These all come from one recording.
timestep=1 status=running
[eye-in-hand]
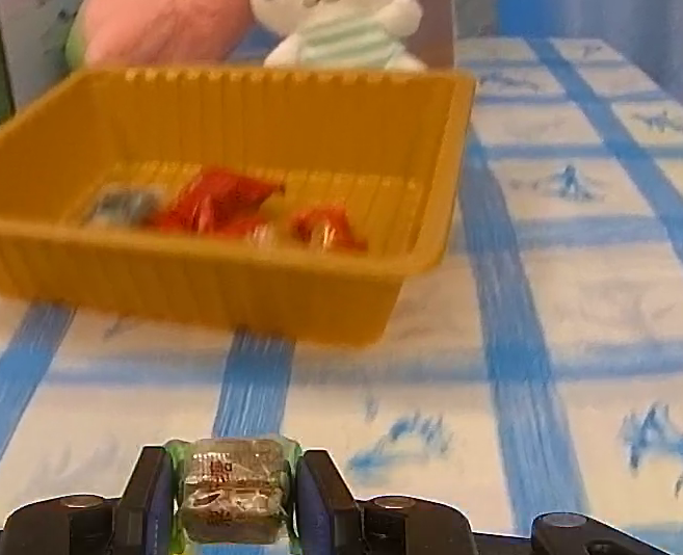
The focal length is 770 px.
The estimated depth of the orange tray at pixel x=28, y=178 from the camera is 17.4 inches.
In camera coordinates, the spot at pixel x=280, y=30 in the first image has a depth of 22.4 inches.
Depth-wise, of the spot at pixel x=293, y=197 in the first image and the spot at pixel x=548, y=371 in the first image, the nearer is the spot at pixel x=548, y=371 in the first image.
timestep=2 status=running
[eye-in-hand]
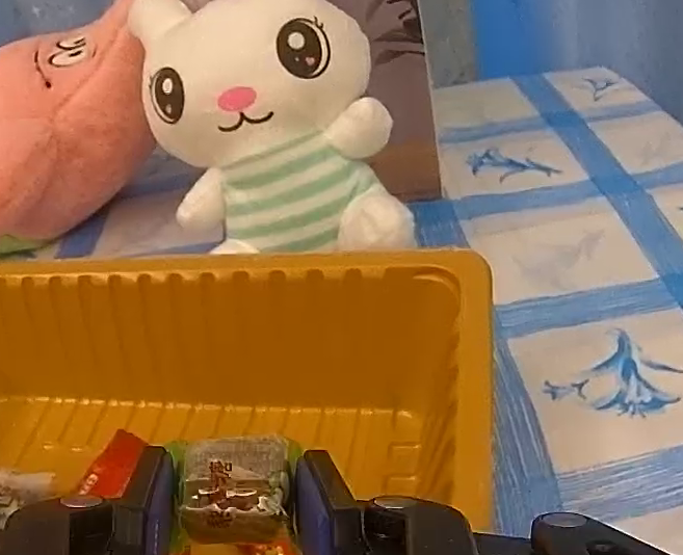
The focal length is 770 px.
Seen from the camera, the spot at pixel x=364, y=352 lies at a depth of 12.6 inches.
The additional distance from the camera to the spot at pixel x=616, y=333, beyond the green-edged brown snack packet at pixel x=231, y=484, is 8.9 inches.
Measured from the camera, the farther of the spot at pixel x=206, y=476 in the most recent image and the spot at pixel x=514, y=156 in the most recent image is the spot at pixel x=514, y=156 in the most recent image.
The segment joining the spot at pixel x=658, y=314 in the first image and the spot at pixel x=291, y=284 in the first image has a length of 7.2 inches.
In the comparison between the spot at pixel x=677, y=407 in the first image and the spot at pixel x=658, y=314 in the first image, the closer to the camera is the spot at pixel x=677, y=407 in the first image.
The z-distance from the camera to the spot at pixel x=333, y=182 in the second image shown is 15.0 inches.
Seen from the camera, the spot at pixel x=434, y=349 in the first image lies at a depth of 13.9 inches.
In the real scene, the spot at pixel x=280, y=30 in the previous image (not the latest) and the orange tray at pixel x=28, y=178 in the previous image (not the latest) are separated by 9.0 inches, point to point.
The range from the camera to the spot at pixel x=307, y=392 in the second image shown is 13.1 inches.
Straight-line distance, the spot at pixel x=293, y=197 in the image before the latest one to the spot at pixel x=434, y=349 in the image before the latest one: 6.3 inches.
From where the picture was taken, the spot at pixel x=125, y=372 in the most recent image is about 13.7 inches away.
